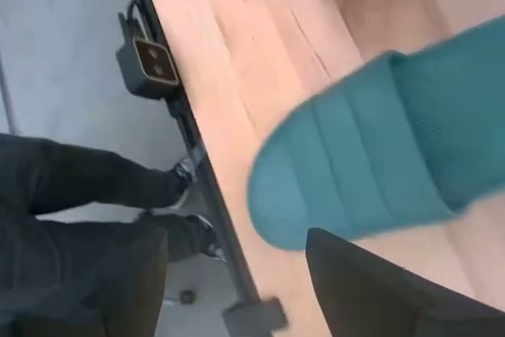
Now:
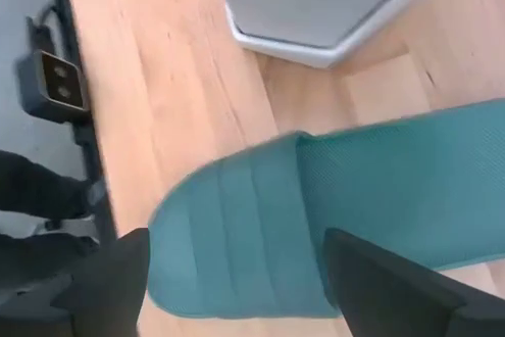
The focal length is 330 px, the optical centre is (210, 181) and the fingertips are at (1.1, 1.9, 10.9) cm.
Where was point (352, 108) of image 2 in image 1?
[443, 19]
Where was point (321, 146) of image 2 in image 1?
[416, 63]
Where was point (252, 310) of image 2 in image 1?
[366, 228]
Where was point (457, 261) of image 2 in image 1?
out of view
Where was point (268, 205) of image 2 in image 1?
[370, 125]
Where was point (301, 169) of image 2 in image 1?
[398, 86]
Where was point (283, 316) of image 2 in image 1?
[398, 227]
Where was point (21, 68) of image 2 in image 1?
[121, 57]
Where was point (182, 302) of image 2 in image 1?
[292, 235]
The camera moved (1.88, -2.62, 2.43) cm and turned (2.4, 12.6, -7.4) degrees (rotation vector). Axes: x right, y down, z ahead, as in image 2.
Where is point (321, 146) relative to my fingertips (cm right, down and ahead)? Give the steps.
In image 1: (416, 63)
Lens distortion: small
With the camera's turn undone = (416, 63) rotated by (-2.4, -12.6, 7.4) degrees = (335, 110)
Disparity in y = 110 - 146 = -36 px
Pixels from centre = 110 - 181 = -71 px
Depth = (focal length × move down - pixels from centre × move ahead) / disparity = (330 × (-2.62) - (-71) × 2.43) / (-36) = (-864.6 - (-172.53)) / (-36) = -692.07 / (-36) = 19.2 cm
Right of the camera = (x - centre x) × depth / focal length = (321 - 210) × 19.2 / 330 = 6.5 cm
Down from the camera = (y - centre y) × depth / focal length = (146 - 181) × 19.2 / 330 = -2.0 cm
From the fingertips = (right, down, depth) - fingertips = (6.5, -2.0, 19.2) - (1.1, 1.9, 10.9) = (5.4, -3.9, 8.3) cm
Is that point where the fingertips would close? no
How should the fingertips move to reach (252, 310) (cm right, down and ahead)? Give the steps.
In image 1: (366, 228)
Lens distortion: small
With the camera's turn undone = (366, 228) rotated by (-2.4, -12.6, 7.4) degrees = (278, 252)
Disparity in y = 252 - 310 = -58 px
Pixels from centre = 252 - 181 = 71 px
Depth = (focal length × move down - pixels from centre × move ahead) / disparity = (330 × (-2.62) - 71 × 2.43) / (-58) = (-864.6 - 172.53) / (-58) = -1037.13 / (-58) = 17.9 cm
Right of the camera = (x - centre x) × depth / focal length = (252 - 210) × 17.9 / 330 = 2.3 cm
Down from the camera = (y - centre y) × depth / focal length = (310 - 181) × 17.9 / 330 = 7.0 cm
From the fingertips = (right, down, depth) - fingertips = (2.3, 7.0, 17.9) - (1.1, 1.9, 10.9) = (1.2, 5.1, 7.0) cm
Is that point where the fingertips would close? no
